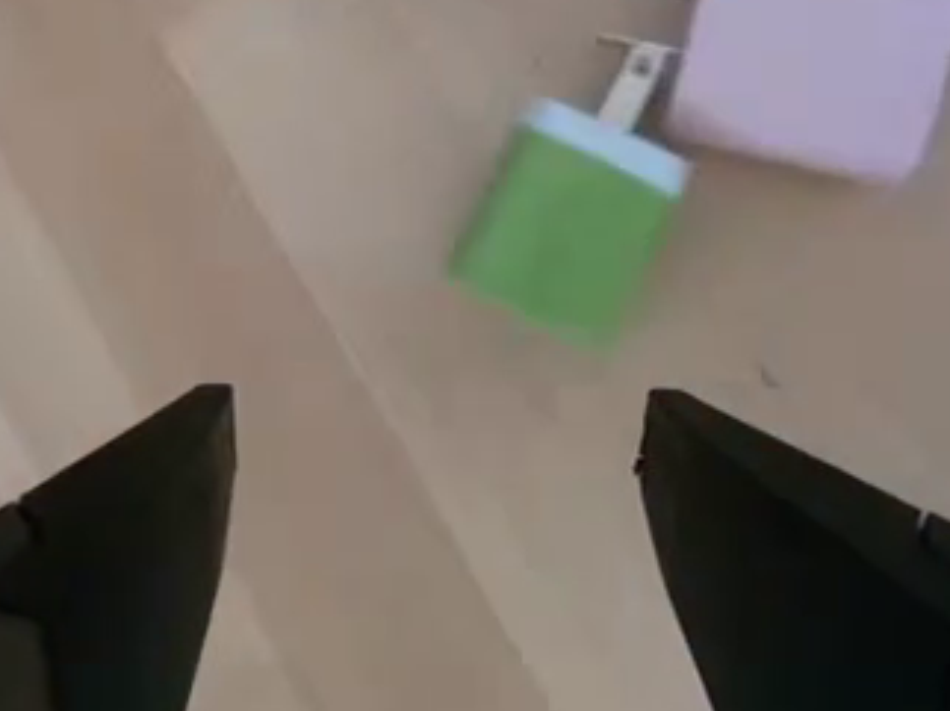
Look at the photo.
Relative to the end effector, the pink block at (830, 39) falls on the right.
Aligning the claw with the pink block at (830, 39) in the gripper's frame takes 3.0 inches to the right and 1.4 inches up.
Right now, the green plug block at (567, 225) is 3.1 inches from the gripper tips.
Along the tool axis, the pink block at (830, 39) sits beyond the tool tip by 3.0 inches.
